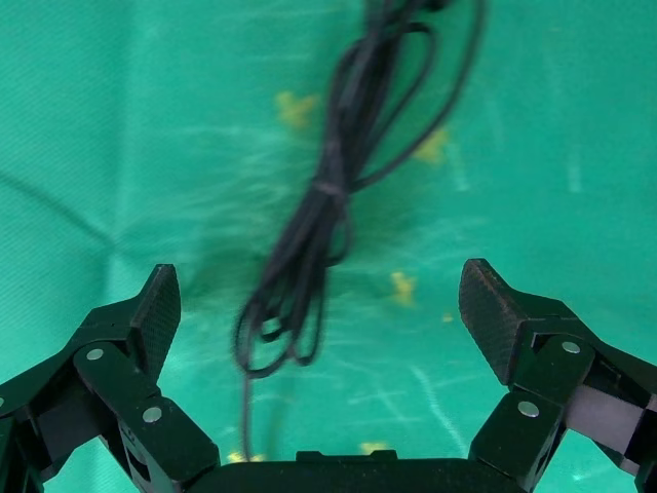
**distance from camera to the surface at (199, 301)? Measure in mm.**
approx. 172 millimetres

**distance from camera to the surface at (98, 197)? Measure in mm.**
approx. 152 millimetres

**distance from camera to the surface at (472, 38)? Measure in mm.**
approx. 181 millimetres

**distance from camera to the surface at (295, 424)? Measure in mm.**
approx. 199 millimetres

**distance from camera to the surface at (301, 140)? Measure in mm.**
approx. 170 millimetres

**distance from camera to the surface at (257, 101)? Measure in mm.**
approx. 162 millimetres

